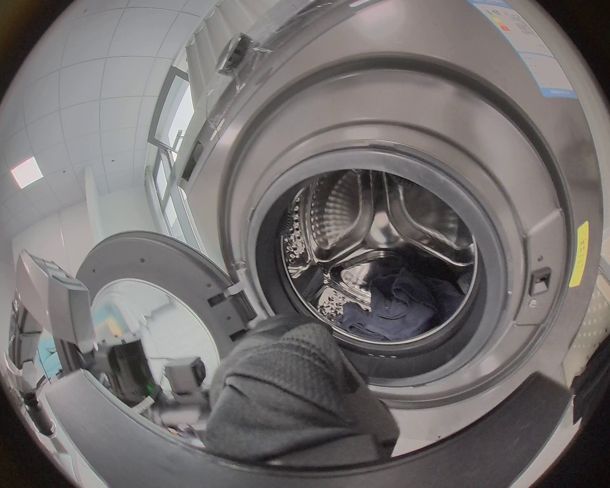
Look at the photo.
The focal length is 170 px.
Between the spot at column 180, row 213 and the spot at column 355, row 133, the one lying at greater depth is the spot at column 180, row 213.
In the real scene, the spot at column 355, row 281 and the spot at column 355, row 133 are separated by 47.6 cm, point to point.
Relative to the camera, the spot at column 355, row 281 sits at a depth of 52.1 cm.
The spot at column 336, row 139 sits 12.2 cm from the camera.
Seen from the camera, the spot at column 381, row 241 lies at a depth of 40.5 cm.
